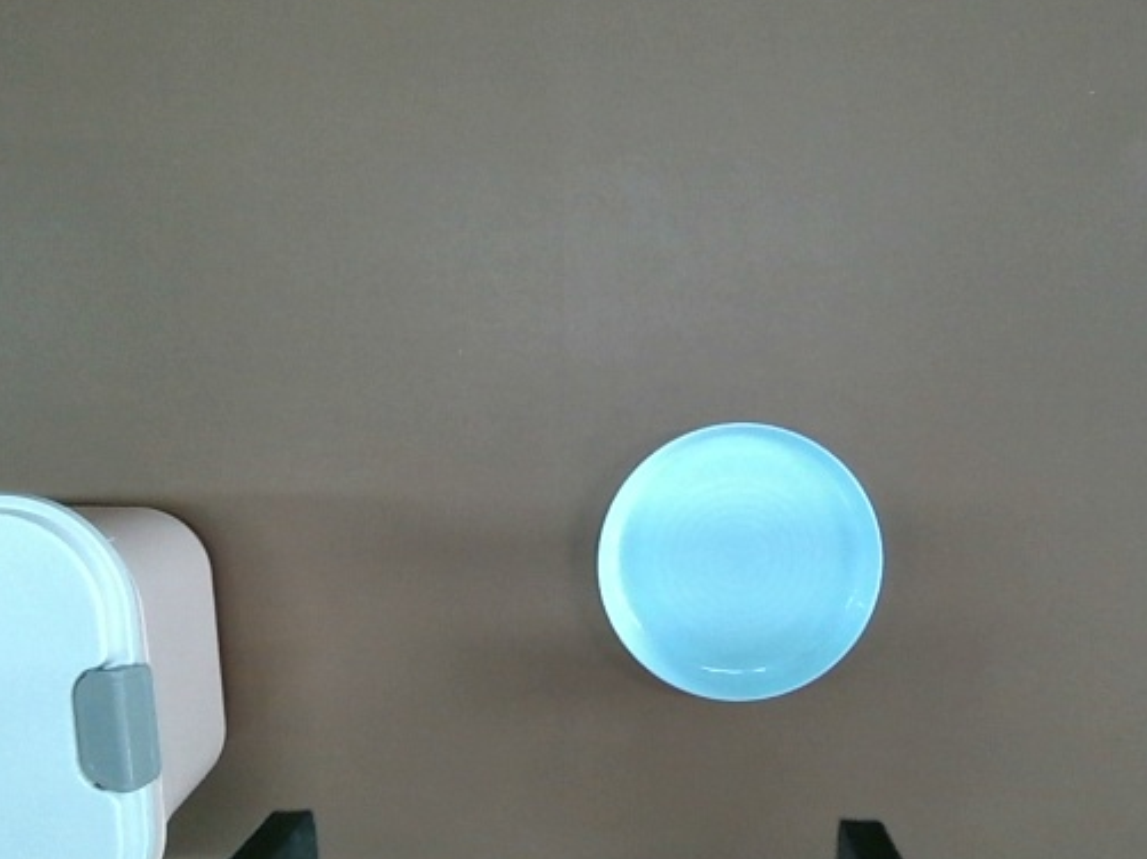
Of the light blue plate and the white box lid, the more distant from the viewpoint is the light blue plate.
The real width of the light blue plate is roughly 18 centimeters.
The real-world distance between the white box lid at <26, 629> and the light blue plate at <741, 535> is approximately 41 centimeters.
